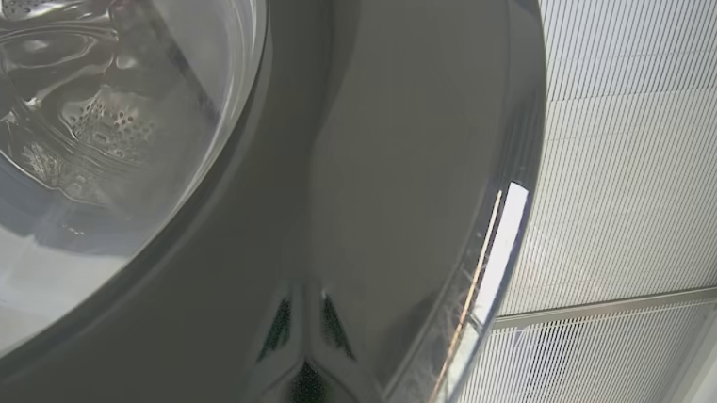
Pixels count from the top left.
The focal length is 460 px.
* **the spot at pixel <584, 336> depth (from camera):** 216 cm
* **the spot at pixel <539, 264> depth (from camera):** 195 cm
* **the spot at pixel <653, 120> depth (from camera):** 177 cm
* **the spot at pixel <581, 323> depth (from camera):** 212 cm
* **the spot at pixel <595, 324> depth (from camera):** 214 cm
